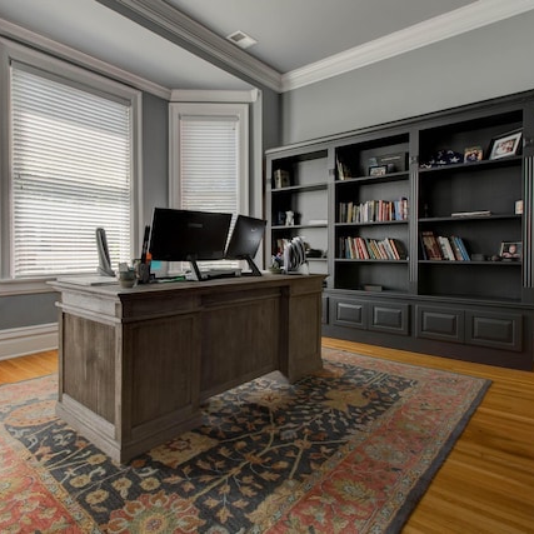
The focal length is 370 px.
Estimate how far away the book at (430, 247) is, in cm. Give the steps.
Edge pixels: (427, 231), (434, 260)
True size ≈ 29.5 cm
Size in pixels = √((434 - 427)² + (260 - 231)²) = 30 px
Distance = focal length × true size / size in pixels = 370 × 29.5 / 30 = 363.8 cm
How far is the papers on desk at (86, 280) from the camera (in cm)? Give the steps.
Edge pixels: (55, 280), (117, 280)
True size ≈ 34.9 cm
Size in pixels = 117 - 55 = 62 px
Distance = focal length × true size / size in pixels = 370 × 34.9 / 62 = 208.3 cm
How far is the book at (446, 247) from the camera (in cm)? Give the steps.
Edge pixels: (441, 236), (450, 261)
True size ≈ 25.8 cm
Size in pixels = √((450 - 441)² + (261 - 236)²) = 27 px
Distance = focal length × true size / size in pixels = 370 × 25.8 / 27 = 353.6 cm
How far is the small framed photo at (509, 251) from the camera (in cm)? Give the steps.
Edge pixels: (498, 251), (522, 251)
True size ≈ 21.0 cm
Size in pixels = 522 - 498 = 24 px
Distance = focal length × true size / size in pixels = 370 × 21.0 / 24 = 323.8 cm
